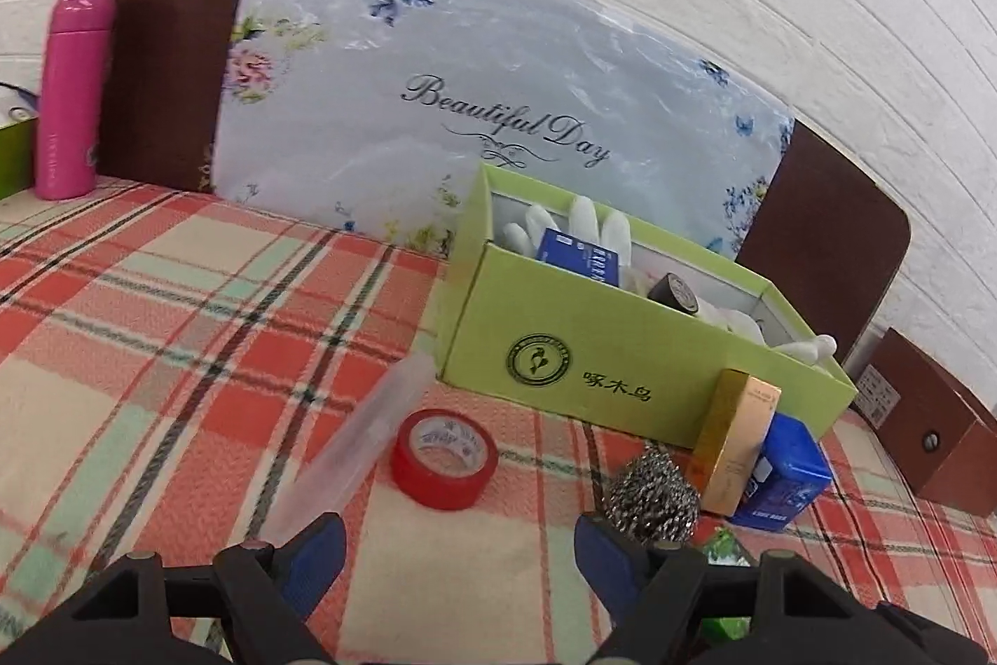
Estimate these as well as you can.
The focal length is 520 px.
Suppose each object is pasted where the other one was. Is the dark roll at 675,292 now to the left or right of the red tape roll at 445,458?
(A) left (B) right
(A)
With left and right reversed by mistake, which of the red tape roll at 445,458 or the steel scourer would be picked as 'the one on the left'?
(A) the steel scourer (B) the red tape roll
(A)
To lose sight of the steel scourer as quickly as possible by panning, which way should the camera go, left or right?
(A) right (B) left
(B)
